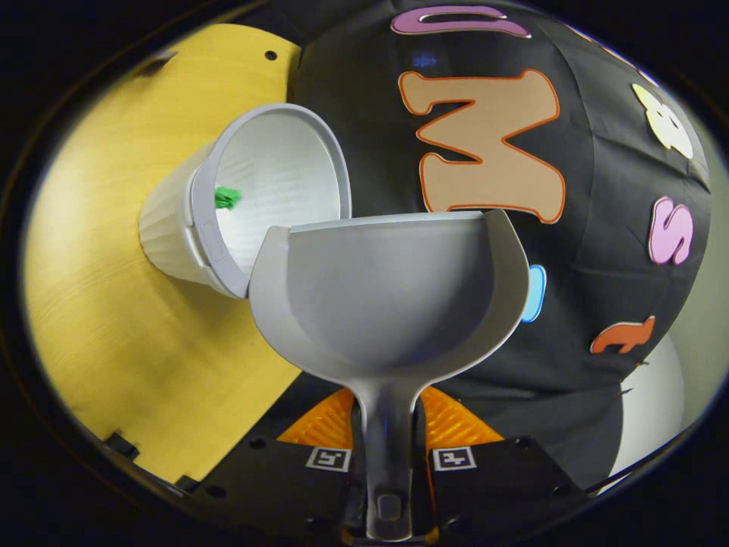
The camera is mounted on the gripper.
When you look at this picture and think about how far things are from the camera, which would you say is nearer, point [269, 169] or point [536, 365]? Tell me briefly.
Of point [269, 169] and point [536, 365], nearest the camera position is point [269, 169].
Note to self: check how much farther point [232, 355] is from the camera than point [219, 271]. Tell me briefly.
The extra depth of point [232, 355] over point [219, 271] is 0.244 meters.
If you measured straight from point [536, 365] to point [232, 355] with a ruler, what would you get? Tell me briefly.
Between point [536, 365] and point [232, 355], the distance is 0.818 meters.
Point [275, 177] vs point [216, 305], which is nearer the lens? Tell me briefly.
In the comparison between point [275, 177] and point [216, 305], the closer to the camera is point [275, 177].
